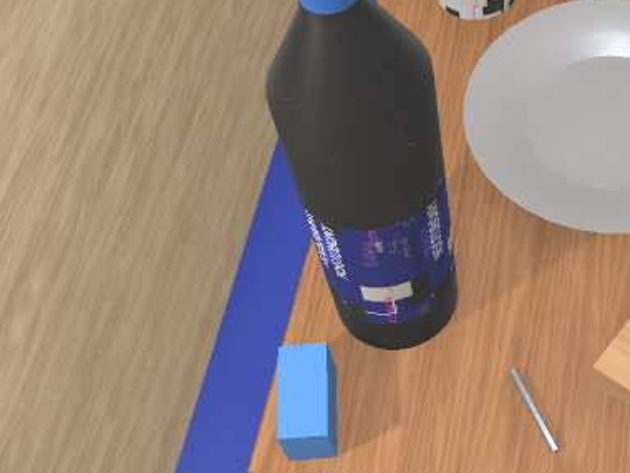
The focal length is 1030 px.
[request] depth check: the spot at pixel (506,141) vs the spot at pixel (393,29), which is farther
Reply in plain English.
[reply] The farther one is the spot at pixel (506,141).
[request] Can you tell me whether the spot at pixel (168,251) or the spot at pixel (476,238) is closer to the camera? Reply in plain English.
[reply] The spot at pixel (476,238) is closer.
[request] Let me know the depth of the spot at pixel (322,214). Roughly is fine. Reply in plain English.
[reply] Maybe 58 centimetres.
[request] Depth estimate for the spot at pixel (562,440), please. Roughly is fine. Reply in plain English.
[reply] Maybe 65 centimetres.
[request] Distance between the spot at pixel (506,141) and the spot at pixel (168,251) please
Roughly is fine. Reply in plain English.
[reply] Close to 64 centimetres.
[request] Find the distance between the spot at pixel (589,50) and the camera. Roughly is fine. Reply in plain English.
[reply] 81 centimetres, roughly.
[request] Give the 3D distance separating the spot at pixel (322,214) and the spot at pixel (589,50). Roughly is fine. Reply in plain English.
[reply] That's roughly 34 centimetres.
